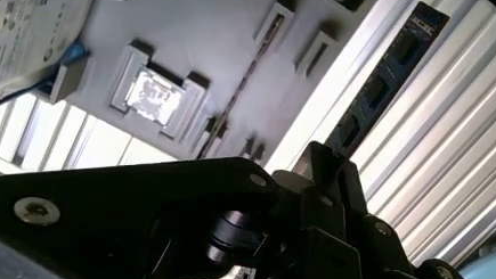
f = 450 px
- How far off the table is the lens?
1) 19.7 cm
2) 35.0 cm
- 2
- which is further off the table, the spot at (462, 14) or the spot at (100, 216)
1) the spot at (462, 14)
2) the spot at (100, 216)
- 2
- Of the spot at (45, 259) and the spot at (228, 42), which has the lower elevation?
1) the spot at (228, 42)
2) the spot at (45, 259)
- 1
